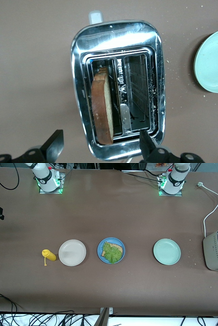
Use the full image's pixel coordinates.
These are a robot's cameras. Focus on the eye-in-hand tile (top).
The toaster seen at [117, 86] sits 8.2 centimetres from the gripper's fingertips.
